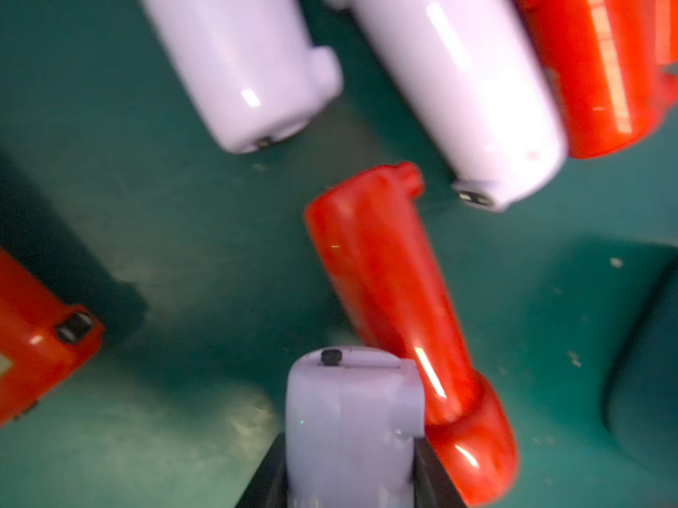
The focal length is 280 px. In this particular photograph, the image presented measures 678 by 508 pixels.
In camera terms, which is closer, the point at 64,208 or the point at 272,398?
the point at 64,208

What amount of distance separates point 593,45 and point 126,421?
21.2cm

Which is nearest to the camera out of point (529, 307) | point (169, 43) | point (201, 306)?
point (169, 43)

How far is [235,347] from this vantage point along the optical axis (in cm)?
11.0

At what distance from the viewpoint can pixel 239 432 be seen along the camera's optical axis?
0.114m

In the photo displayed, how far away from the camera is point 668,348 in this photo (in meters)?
0.159

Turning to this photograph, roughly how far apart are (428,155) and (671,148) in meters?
0.167

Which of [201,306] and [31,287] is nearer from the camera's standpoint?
[31,287]

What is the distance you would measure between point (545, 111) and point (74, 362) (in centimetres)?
15.9

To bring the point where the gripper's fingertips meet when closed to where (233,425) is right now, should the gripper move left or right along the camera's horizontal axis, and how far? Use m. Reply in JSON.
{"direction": "left", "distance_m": 0.045}

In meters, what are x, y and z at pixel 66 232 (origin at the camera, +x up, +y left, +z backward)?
(0.006, 0.085, -0.092)

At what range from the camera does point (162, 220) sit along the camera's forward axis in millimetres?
98

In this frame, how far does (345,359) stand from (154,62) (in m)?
0.104

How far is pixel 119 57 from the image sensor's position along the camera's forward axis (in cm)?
9.0

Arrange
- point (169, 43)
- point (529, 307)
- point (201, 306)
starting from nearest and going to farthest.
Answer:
point (169, 43) < point (201, 306) < point (529, 307)

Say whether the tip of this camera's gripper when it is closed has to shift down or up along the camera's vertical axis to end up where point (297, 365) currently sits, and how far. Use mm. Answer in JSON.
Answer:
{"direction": "up", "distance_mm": 26}

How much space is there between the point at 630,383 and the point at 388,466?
0.193 metres

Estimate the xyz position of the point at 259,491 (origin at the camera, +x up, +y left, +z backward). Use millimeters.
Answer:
(-53, 19, -66)

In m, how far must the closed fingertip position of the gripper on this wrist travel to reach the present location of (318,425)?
0.026

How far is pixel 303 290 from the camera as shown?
115 mm

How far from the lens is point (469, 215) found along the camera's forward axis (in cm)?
13.3

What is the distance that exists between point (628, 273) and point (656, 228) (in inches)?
1.25

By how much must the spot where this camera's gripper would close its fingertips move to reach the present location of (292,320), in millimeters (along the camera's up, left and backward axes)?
(30, 21, -22)

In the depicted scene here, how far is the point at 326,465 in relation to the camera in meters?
0.071

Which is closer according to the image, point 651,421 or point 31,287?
point 31,287

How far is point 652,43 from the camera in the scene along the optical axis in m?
0.104

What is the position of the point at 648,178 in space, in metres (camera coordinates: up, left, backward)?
(0.042, -0.182, -0.164)
